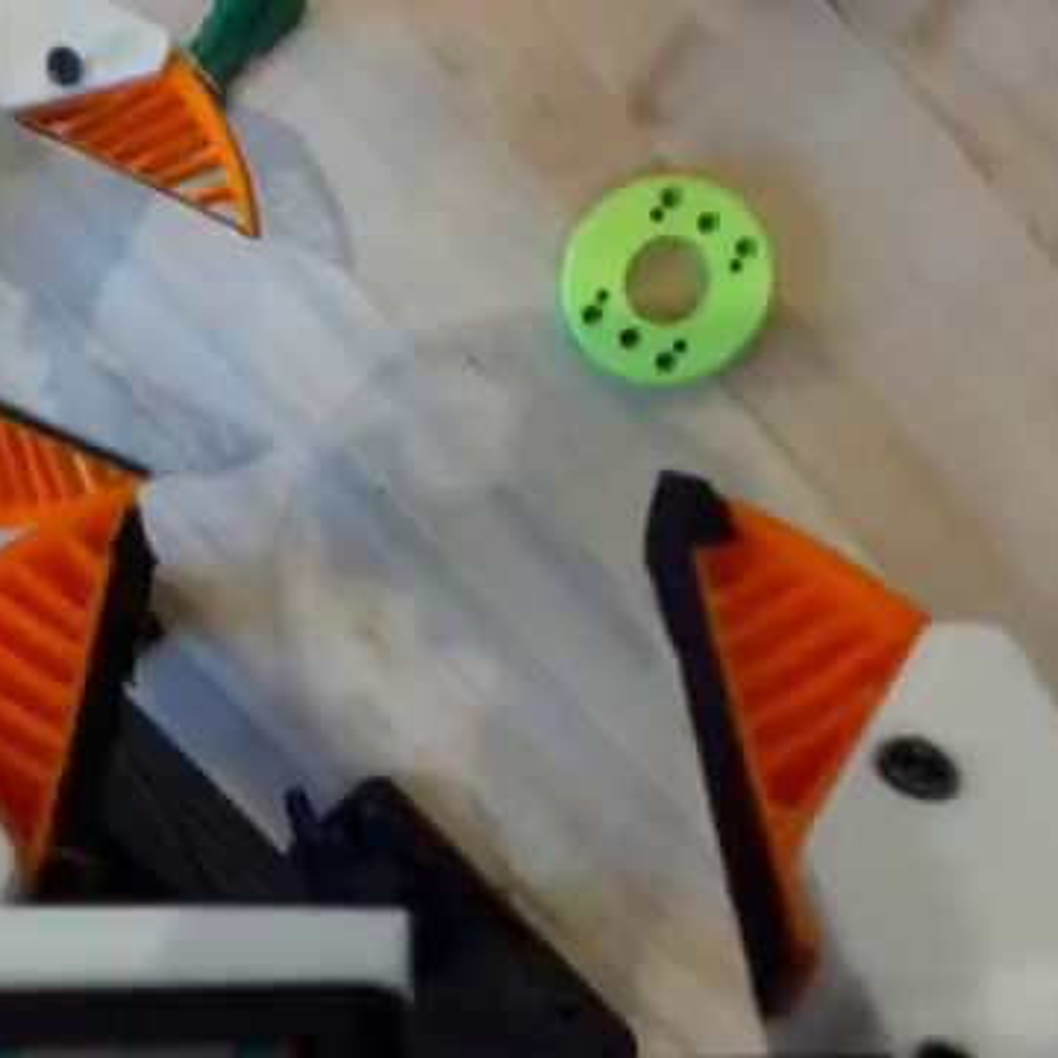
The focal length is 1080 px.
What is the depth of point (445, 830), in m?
0.53
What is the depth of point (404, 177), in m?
0.49
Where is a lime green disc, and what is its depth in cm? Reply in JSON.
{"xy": [671, 207], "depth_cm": 47.3}
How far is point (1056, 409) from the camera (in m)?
0.48
